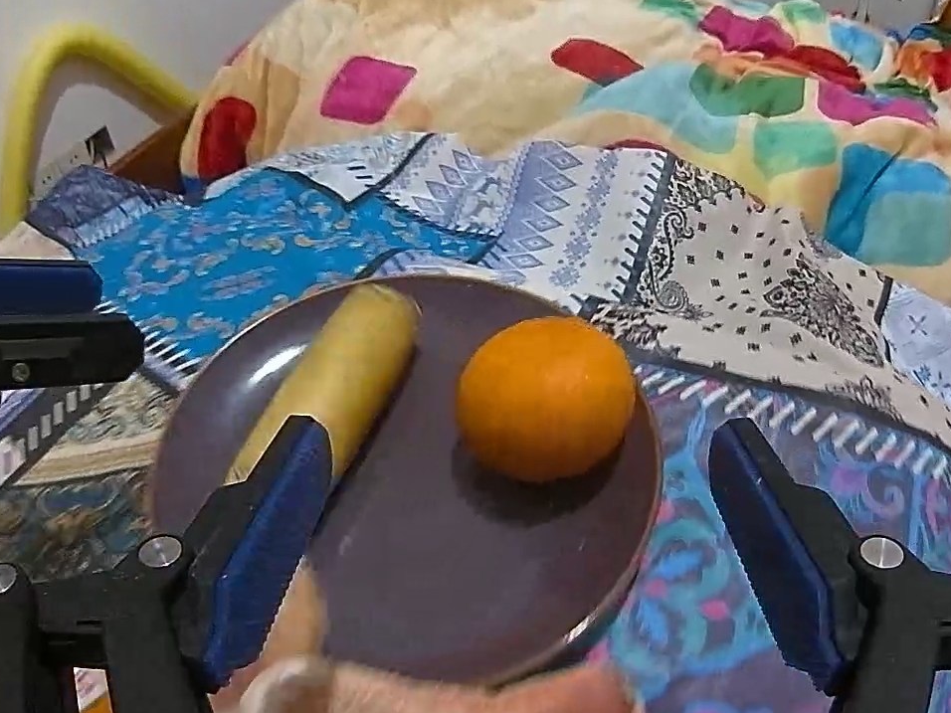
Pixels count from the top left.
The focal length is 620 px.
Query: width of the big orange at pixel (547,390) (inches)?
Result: That'd be about 2.4 in.
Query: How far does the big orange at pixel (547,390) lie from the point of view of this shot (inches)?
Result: It's about 7.7 in away.
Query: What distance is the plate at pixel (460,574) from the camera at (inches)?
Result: Close to 7.5 in.
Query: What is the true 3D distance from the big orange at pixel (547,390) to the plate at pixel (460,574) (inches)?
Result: Somewhere around 2.8 in.
